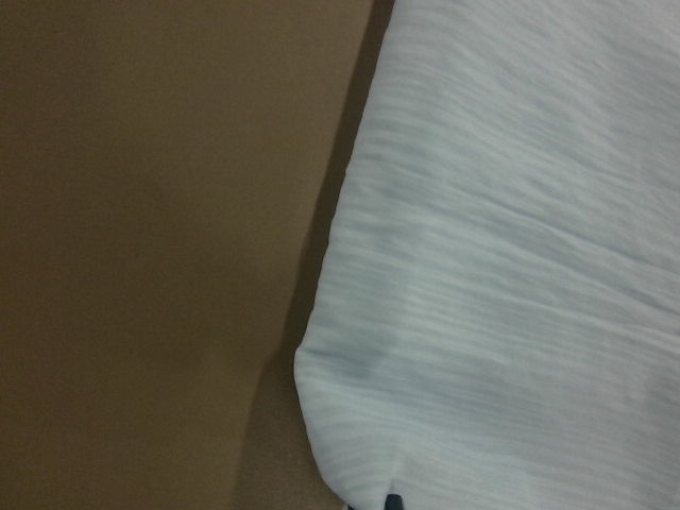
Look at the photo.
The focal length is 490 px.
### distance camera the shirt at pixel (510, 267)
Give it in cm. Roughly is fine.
roughly 18 cm

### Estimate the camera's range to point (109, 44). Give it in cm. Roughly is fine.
roughly 15 cm

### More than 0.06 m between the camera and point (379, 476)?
yes

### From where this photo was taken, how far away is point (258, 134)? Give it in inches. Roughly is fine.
roughly 6 in

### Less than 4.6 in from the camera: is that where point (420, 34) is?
no

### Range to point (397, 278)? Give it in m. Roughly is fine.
roughly 0.17 m

